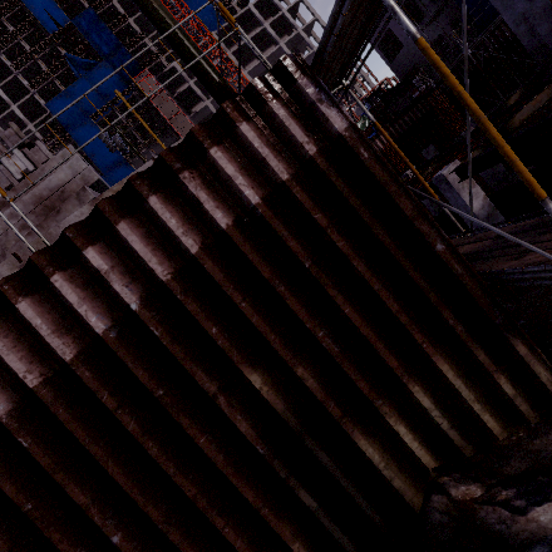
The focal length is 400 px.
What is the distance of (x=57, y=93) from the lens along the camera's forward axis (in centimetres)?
7019

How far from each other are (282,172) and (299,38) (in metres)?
77.1

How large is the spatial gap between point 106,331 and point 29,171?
15.9ft

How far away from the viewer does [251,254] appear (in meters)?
5.13

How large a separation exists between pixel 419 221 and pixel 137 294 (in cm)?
381

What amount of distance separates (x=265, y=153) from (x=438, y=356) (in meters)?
3.53

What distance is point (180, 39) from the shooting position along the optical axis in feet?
20.8

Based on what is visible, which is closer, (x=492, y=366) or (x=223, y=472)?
(x=223, y=472)

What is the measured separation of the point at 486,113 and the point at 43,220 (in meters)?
28.5

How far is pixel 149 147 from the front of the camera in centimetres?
6242

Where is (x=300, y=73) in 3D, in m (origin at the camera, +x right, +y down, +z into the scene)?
(0.31, -2.63, 5.36)

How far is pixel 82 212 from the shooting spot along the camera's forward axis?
5.65 metres

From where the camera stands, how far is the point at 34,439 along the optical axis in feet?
15.3

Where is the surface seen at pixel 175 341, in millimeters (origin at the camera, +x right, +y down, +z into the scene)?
(-1265, 831, 4955)

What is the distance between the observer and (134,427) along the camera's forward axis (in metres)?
4.81

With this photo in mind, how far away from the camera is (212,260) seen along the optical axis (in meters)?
5.09

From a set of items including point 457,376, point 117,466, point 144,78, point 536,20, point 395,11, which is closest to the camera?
point 395,11

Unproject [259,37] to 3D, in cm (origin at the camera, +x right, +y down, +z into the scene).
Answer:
(-296, -4030, 6961)

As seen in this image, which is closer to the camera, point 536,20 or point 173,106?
point 536,20

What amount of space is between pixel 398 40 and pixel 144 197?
45.2m

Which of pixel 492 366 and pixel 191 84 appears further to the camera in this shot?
pixel 191 84

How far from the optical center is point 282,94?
5.46 meters

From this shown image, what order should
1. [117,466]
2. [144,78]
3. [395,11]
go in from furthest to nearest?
[144,78], [117,466], [395,11]
